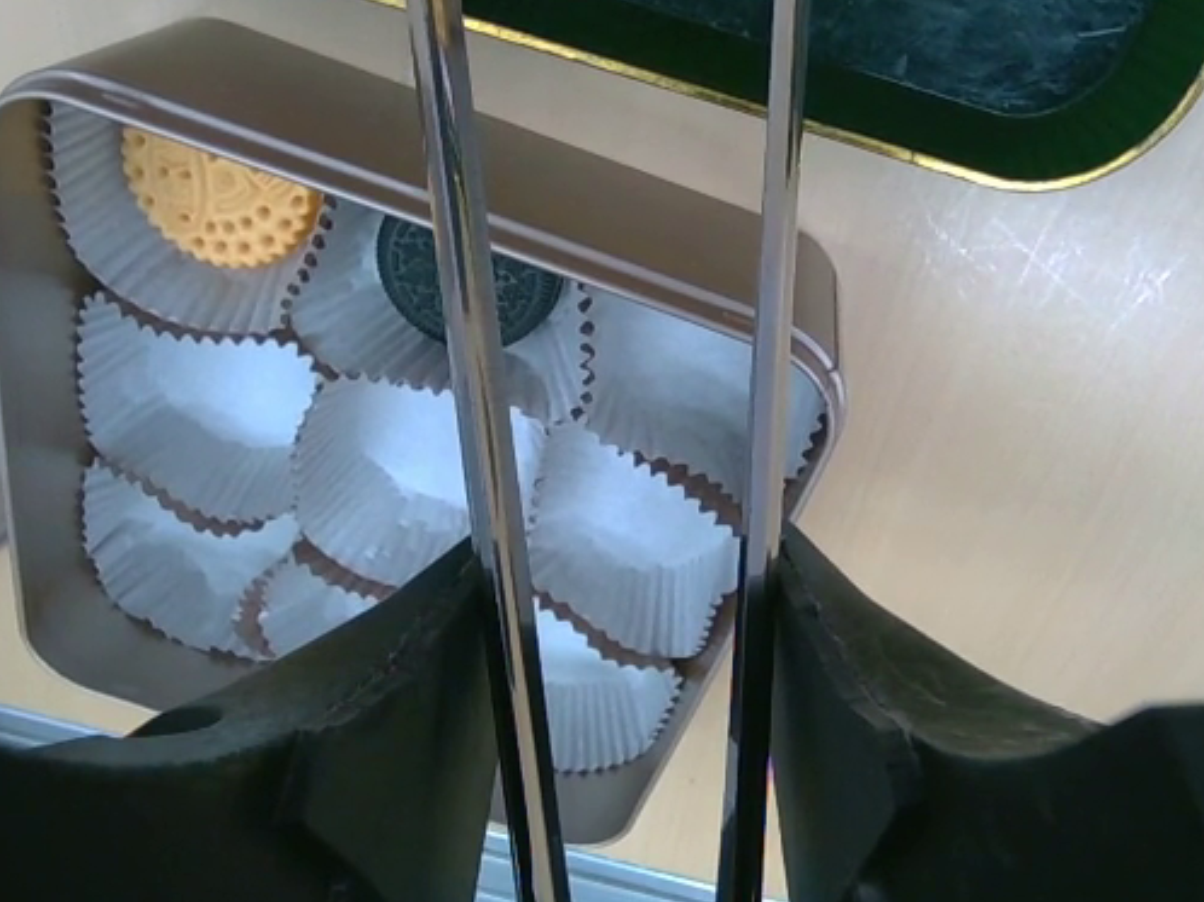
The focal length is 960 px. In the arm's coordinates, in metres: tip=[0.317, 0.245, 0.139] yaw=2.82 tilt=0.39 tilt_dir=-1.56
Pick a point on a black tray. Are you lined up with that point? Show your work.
Black tray: at (990, 47)
Where the gripper would land: (704, 290)
Offset right in the picture ~ 0.060 m
Offset up in the picture ~ 0.060 m
Picture right, in the arm's axes = (cos(yaw), sin(yaw)) = (cos(2.82), sin(2.82)) = (-0.949, 0.316)
Picture up, in the arm's axes = (-sin(yaw), cos(yaw)) = (-0.316, -0.949)
Move = offset right * picture right + offset up * picture up = 0.060 * (-0.949, 0.316) + 0.060 * (-0.316, -0.949) = (-0.076, -0.038) m
Target = tip + move = (0.317, 0.245) + (-0.076, -0.038) = (0.241, 0.207) m
Length of the move = sqrt((-0.076)**2 + (-0.038)**2) = 0.085 m
Lined up (within 0.02 m)? 0.085 >= 0.02, so no
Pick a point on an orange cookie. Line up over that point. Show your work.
Orange cookie: at (238, 216)
Where the gripper would land: (704, 290)
Offset right in the picture ~ -0.113 m
Offset up in the picture ~ 0.020 m
Picture right, in the arm's axes = (cos(yaw), sin(yaw)) = (cos(2.82), sin(2.82)) = (-0.949, 0.316)
Picture up, in the arm's axes = (-sin(yaw), cos(yaw)) = (-0.316, -0.949)
Move = offset right * picture right + offset up * picture up = -0.113 * (-0.949, 0.316) + 0.020 * (-0.316, -0.949) = (0.101, -0.055) m
Target = tip + move = (0.317, 0.245) + (0.101, -0.055) = (0.418, 0.190) m
Length of the move = sqrt(0.101**2 + (-0.055)**2) = 0.115 m
Already lined up (within 0.02 m)? 0.115 >= 0.02, so no
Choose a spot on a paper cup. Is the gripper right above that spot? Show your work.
Paper cup: at (624, 547)
Where the gripper would land: (704, 290)
Offset right in the picture ~ -0.023 m
Offset up in the picture ~ -0.083 m
Picture right, in the arm's axes = (cos(yaw), sin(yaw)) = (cos(2.82), sin(2.82)) = (-0.949, 0.316)
Picture up, in the arm's axes = (-sin(yaw), cos(yaw)) = (-0.316, -0.949)
Move = offset right * picture right + offset up * picture up = -0.023 * (-0.949, 0.316) + (-0.083) * (-0.316, -0.949) = (0.048, 0.071) m
Target = tip + move = (0.317, 0.245) + (0.048, 0.071) = (0.365, 0.316) m
Length of the move = sqrt(0.048**2 + 0.071**2) = 0.086 m
Lined up (within 0.02 m)? 0.086 >= 0.02, so no
